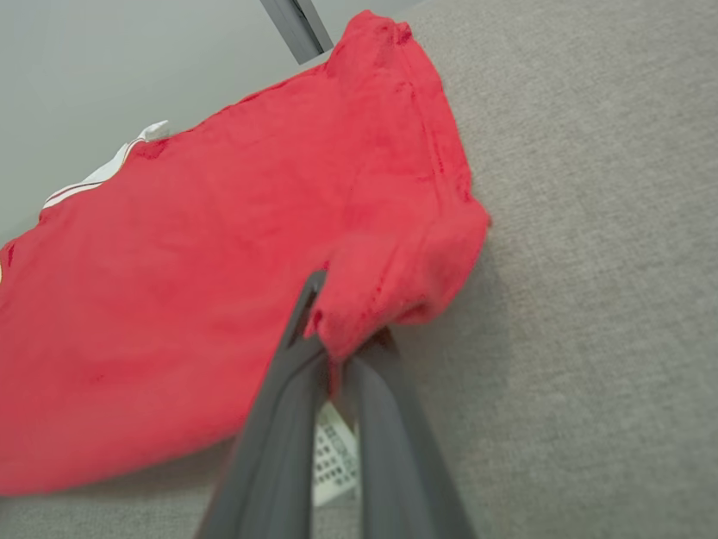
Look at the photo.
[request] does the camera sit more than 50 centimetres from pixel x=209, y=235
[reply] no
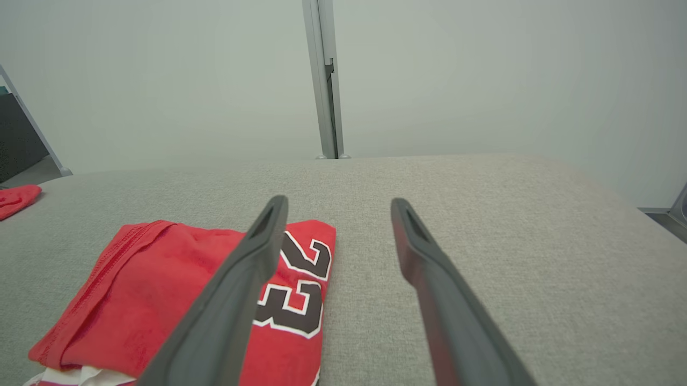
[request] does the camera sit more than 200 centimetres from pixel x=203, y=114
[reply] no
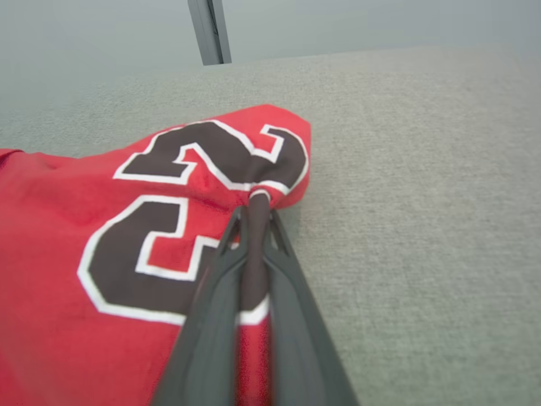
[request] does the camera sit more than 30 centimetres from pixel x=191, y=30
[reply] yes
